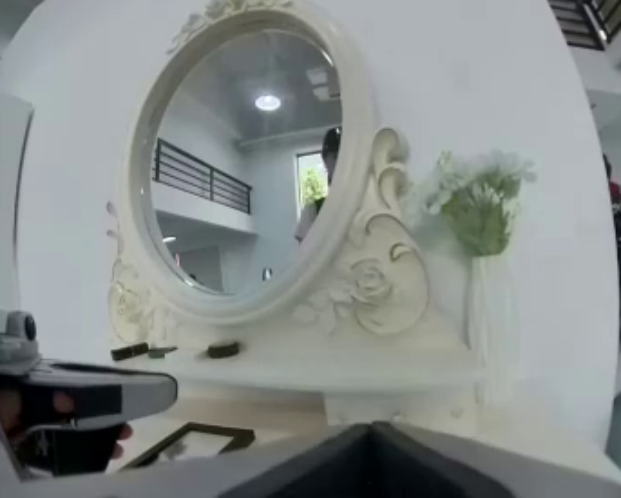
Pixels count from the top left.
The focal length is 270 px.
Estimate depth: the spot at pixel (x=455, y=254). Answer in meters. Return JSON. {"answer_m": 0.347}
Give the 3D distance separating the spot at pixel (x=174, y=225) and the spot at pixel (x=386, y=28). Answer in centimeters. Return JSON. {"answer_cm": 54.6}
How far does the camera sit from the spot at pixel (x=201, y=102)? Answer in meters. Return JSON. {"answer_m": 0.568}
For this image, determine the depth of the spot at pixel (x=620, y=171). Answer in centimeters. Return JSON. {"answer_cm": 211.0}
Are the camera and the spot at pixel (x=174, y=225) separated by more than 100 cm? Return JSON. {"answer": false}
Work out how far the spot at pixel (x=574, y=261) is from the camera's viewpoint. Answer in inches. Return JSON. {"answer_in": 12.0}
